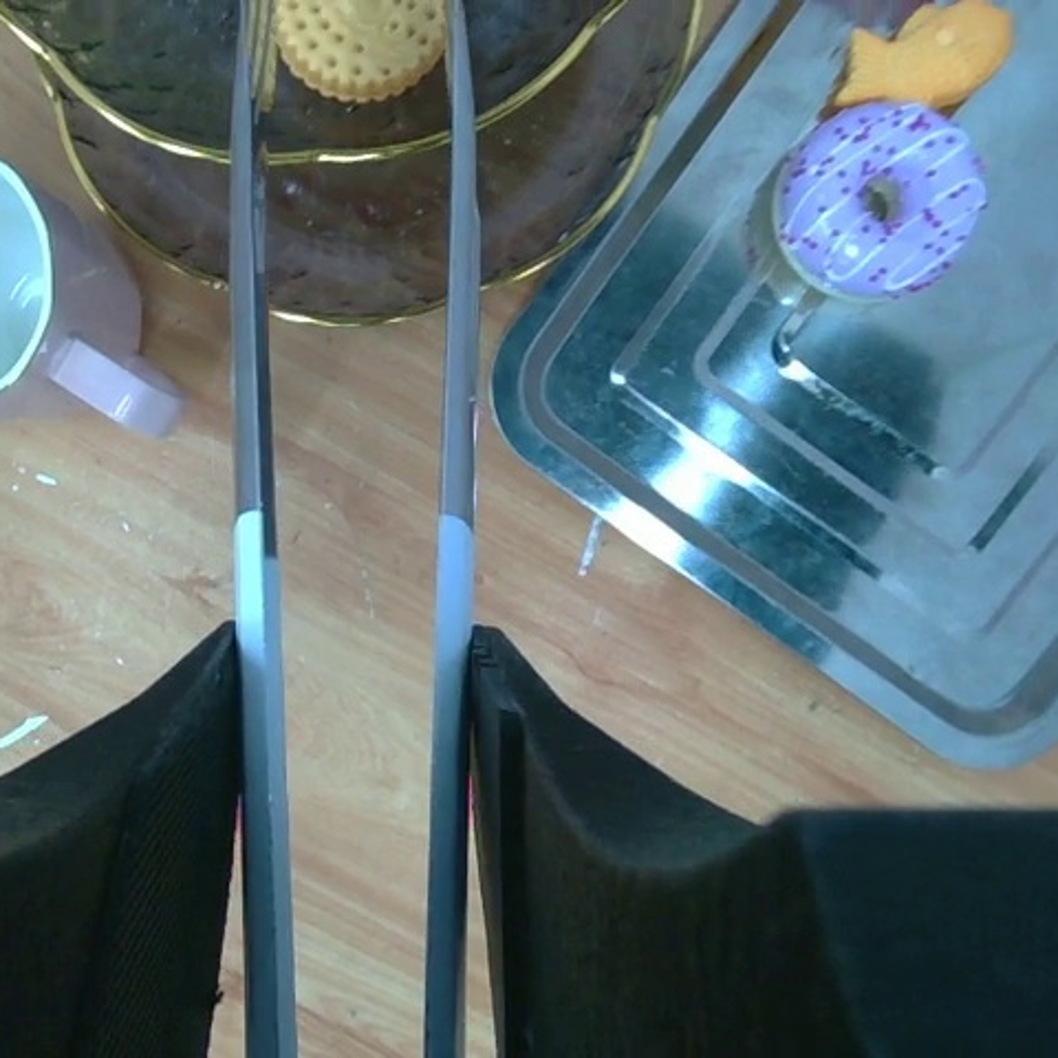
1. The orange biscuit @ (360, 45) should sit in the middle of the final image. Adding canvas is not allowed, only trimming: which side, left or right?
A) left
B) right
B
2. Reading the picture like a line of English text, which of the purple doughnut @ (887, 155) or the orange biscuit @ (360, 45) would you reach last?
A) the orange biscuit
B) the purple doughnut
B
